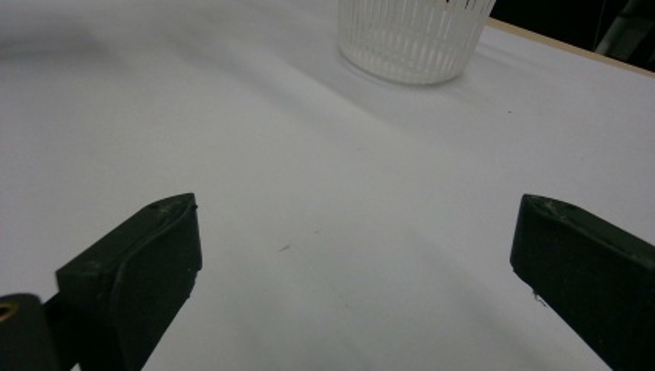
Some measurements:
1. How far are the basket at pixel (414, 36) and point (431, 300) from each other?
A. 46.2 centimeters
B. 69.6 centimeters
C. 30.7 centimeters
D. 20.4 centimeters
D. 20.4 centimeters
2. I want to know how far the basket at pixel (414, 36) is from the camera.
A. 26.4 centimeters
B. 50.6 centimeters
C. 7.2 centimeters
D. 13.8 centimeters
A. 26.4 centimeters
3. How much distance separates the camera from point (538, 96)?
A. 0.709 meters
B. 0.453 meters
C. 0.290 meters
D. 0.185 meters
C. 0.290 meters
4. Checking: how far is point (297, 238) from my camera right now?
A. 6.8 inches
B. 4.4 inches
A. 6.8 inches
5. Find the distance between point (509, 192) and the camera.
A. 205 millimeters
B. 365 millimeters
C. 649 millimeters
A. 205 millimeters
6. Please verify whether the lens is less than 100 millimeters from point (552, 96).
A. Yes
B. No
B. No
